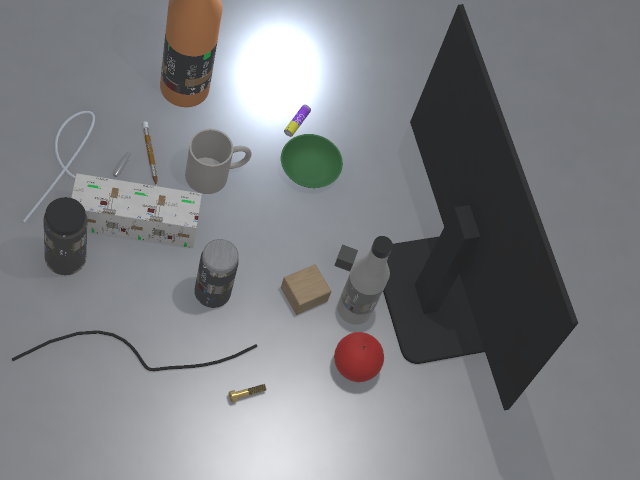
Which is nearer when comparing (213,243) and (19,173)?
(213,243)

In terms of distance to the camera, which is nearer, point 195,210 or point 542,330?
point 542,330

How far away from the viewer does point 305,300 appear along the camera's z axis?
7.247ft

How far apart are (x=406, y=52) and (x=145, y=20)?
1.588ft

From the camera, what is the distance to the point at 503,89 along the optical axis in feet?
8.283

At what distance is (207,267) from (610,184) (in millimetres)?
799

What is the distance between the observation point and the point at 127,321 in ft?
7.172

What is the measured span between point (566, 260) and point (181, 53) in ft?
2.476

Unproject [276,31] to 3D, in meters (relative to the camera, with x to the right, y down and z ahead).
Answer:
(-0.080, -0.384, 2.502)

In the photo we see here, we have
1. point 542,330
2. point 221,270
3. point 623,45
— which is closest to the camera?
point 542,330

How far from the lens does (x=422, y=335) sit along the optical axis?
2.250m

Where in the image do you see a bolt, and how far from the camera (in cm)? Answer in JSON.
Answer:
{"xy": [246, 392], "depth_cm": 214.7}

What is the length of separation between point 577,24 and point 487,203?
768 millimetres

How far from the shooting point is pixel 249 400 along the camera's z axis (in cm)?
215.7

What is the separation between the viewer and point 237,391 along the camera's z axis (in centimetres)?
214.8

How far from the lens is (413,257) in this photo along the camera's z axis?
2.316m

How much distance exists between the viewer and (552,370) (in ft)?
7.448

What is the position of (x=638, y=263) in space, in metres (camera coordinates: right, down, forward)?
(0.561, 0.041, 2.396)
